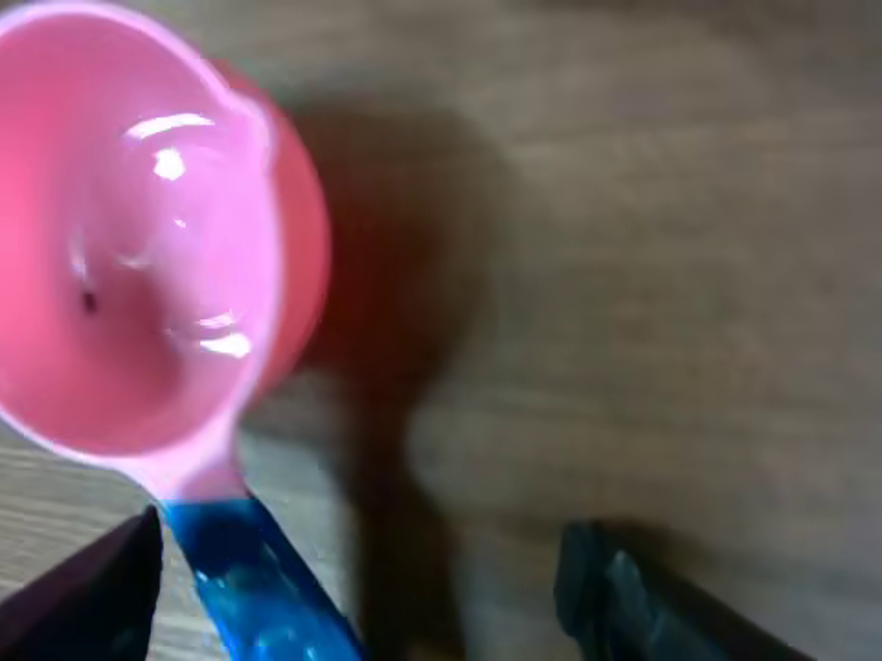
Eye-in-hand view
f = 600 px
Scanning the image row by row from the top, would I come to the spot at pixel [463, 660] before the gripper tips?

No.

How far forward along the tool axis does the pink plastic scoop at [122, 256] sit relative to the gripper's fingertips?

About 49 millimeters along the axis.

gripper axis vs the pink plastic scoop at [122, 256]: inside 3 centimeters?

no

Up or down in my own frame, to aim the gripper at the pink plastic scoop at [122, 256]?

It's up.

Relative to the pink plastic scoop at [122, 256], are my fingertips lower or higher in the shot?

The fingertips are lower in the shot.

